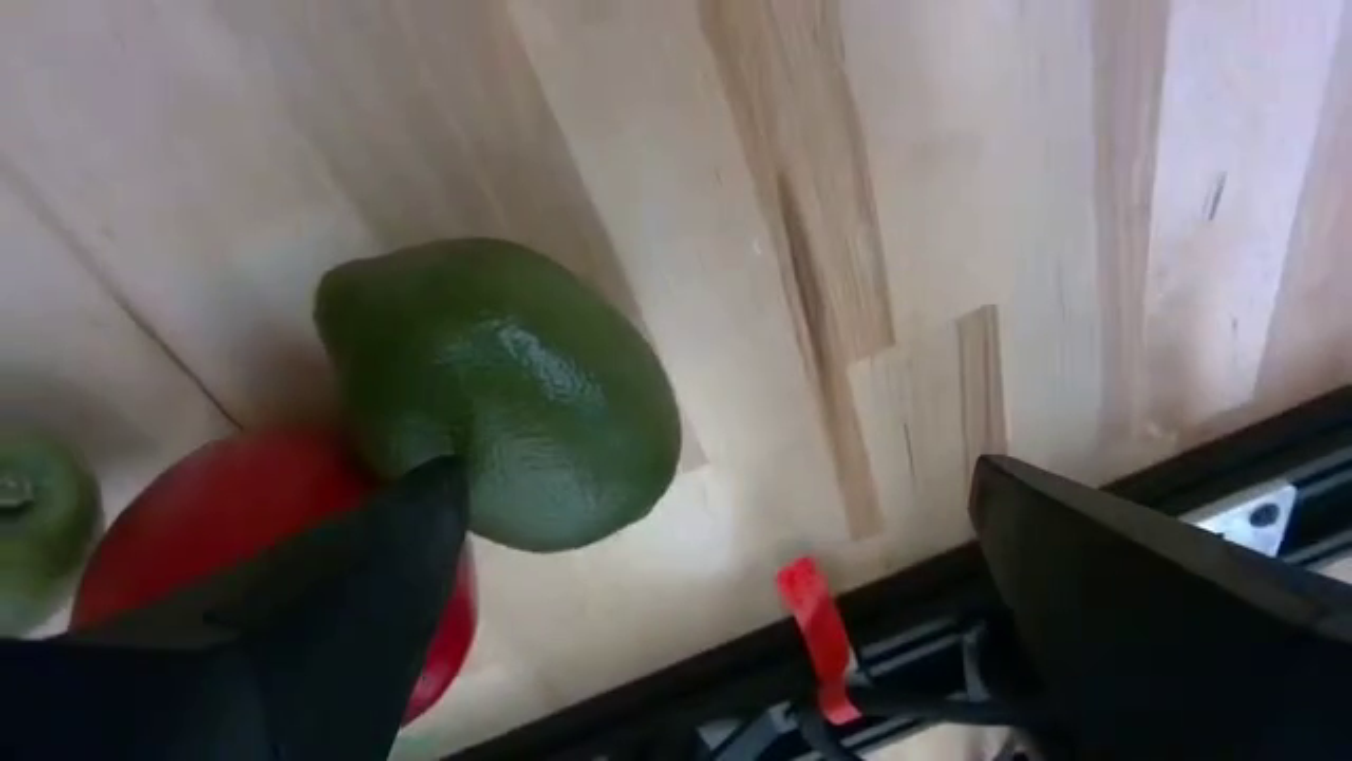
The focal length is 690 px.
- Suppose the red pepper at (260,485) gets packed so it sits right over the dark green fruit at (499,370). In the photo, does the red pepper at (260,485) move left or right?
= right
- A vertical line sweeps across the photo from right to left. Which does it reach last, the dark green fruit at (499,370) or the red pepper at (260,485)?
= the red pepper
